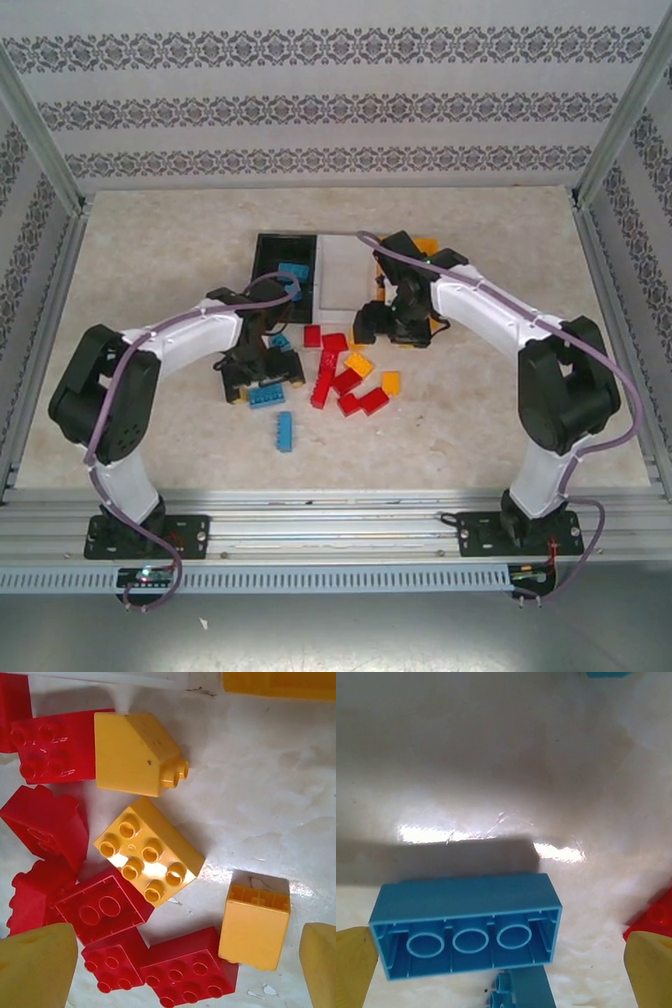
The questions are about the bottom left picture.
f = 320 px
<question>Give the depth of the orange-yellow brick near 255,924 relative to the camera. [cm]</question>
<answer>16 cm</answer>
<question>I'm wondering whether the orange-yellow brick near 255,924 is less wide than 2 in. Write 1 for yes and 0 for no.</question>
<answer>1</answer>
